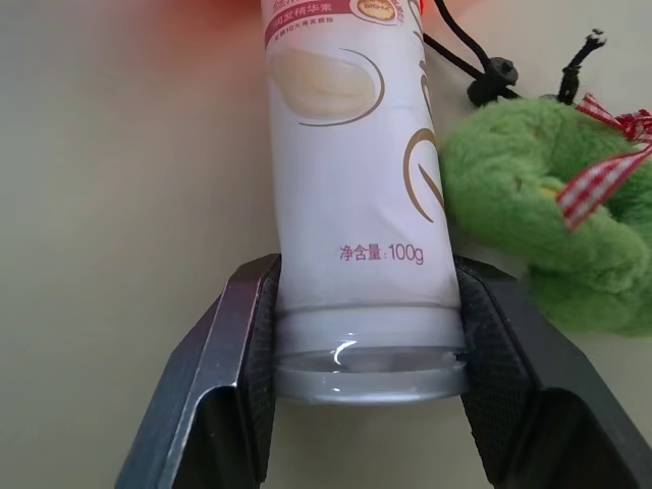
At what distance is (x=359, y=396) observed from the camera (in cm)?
6.7

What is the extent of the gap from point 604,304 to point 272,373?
7.6cm

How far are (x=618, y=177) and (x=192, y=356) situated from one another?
0.310 ft

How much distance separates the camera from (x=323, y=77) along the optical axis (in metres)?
0.09

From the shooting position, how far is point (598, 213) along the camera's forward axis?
0.284 ft

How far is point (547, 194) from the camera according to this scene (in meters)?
0.09

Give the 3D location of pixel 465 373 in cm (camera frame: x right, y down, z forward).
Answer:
(2.7, 2.4, 7.4)

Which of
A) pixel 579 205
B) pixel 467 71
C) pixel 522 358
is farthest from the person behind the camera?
pixel 467 71

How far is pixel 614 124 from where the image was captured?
100 millimetres

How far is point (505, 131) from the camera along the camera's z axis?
10.0 cm

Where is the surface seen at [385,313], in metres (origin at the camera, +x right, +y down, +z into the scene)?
(0.012, 0.012, 0.073)

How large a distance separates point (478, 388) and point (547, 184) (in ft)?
0.16

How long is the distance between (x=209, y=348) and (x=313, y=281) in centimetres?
2.3

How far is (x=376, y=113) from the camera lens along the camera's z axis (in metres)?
0.09

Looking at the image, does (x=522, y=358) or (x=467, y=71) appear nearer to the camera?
(x=522, y=358)

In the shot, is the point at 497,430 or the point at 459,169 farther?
the point at 459,169

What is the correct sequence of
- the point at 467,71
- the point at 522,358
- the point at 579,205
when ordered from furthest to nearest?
1. the point at 467,71
2. the point at 579,205
3. the point at 522,358

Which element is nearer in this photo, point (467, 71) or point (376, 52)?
point (376, 52)

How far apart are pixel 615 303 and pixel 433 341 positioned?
0.05m

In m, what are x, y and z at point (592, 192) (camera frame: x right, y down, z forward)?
(0.059, -0.011, 0.087)

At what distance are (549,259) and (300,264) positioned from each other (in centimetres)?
5.8

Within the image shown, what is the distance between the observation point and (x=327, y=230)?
0.08 meters

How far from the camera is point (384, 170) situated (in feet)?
0.27
